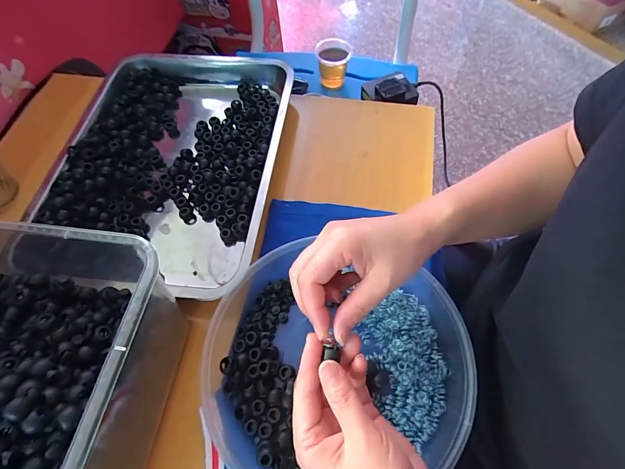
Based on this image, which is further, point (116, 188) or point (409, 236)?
point (116, 188)

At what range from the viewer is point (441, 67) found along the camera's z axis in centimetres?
147.6

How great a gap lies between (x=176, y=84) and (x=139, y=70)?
6.0 cm

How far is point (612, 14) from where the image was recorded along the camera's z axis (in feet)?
6.382

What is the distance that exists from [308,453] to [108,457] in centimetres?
13.1

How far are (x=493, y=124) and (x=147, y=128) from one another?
47.95 inches

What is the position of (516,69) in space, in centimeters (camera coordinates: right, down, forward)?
(92.8, -75.1, 155.0)

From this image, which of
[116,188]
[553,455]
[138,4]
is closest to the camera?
[553,455]

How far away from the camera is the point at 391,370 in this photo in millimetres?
314

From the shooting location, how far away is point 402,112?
0.498 metres

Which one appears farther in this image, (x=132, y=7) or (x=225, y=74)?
(x=132, y=7)

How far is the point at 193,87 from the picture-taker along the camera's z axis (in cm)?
53.7

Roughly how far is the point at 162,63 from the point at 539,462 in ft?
2.132

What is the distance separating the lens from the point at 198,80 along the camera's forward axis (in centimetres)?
53.6

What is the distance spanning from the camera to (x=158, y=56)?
0.533m

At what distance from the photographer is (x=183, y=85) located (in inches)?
21.32

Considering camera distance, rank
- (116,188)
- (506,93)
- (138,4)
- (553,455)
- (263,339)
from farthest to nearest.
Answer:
(506,93) → (138,4) → (116,188) → (263,339) → (553,455)

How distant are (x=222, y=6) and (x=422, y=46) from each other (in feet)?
3.190

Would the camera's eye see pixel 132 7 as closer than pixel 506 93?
Yes

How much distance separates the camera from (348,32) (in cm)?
163.4

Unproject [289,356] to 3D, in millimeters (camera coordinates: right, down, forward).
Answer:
(-22, 119, 333)

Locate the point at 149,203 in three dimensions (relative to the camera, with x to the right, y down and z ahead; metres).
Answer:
(-0.202, -0.038, 0.426)

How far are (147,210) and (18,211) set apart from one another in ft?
1.584
